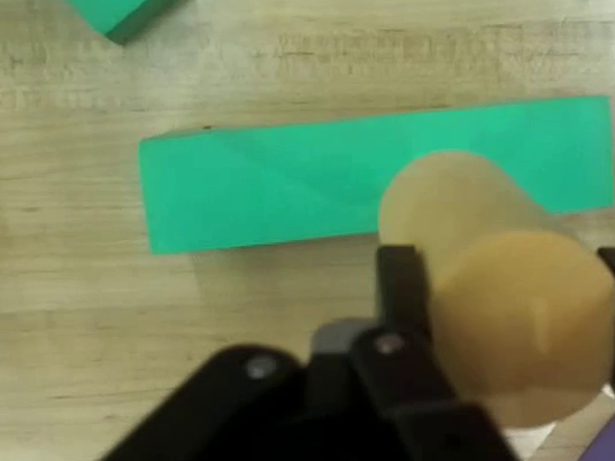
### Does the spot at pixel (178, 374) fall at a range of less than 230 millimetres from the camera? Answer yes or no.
No.

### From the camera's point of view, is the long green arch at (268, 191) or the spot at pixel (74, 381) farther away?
spot at pixel (74, 381)

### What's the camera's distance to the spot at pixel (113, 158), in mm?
338

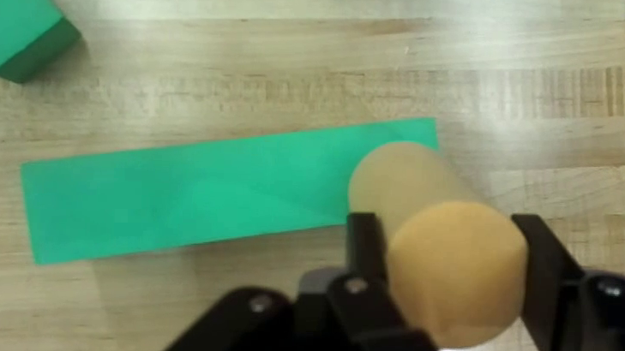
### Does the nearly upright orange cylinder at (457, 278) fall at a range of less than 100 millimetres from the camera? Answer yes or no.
No.

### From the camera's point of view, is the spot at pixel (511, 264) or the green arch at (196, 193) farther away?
green arch at (196, 193)

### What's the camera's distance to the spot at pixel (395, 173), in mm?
188

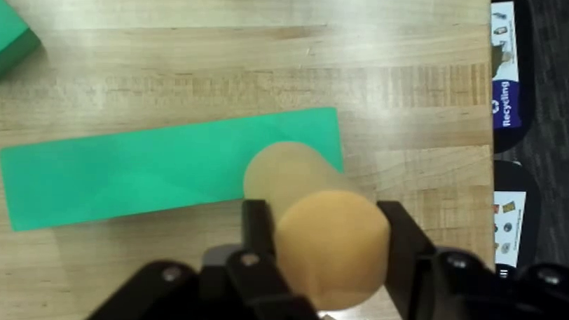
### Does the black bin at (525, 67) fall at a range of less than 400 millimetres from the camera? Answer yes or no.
No.

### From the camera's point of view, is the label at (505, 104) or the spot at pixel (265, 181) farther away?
label at (505, 104)

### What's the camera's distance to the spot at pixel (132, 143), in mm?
219

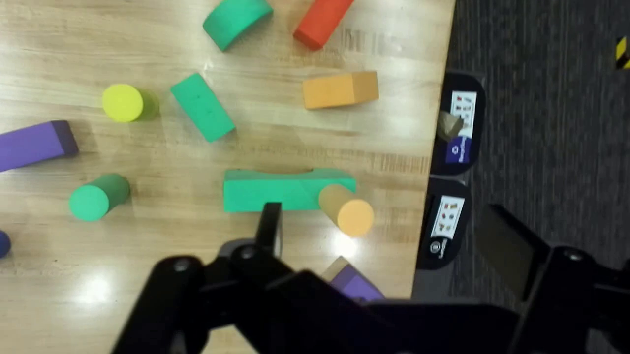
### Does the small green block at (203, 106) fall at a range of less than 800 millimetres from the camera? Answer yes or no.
Yes.

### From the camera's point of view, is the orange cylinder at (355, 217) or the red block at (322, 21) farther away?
red block

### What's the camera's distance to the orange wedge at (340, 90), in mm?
435

